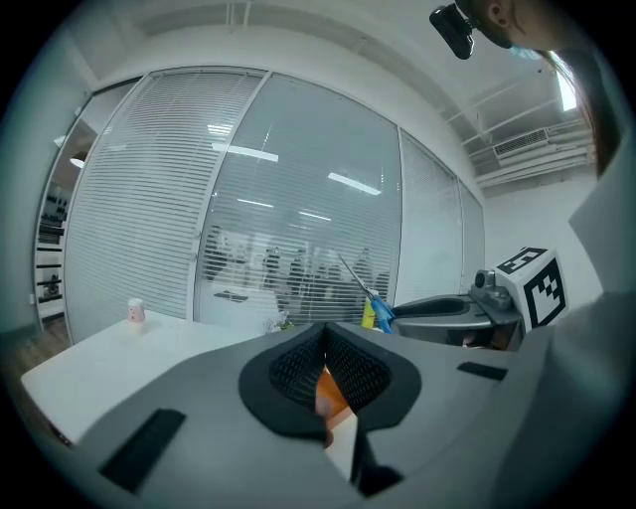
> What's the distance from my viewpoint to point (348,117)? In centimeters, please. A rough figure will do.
82 centimeters
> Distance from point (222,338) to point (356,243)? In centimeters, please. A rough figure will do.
75 centimeters
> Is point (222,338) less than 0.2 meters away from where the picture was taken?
no
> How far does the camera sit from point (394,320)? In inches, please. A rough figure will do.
6 inches
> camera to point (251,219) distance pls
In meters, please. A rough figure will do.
0.62 meters
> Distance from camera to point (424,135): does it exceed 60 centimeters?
yes
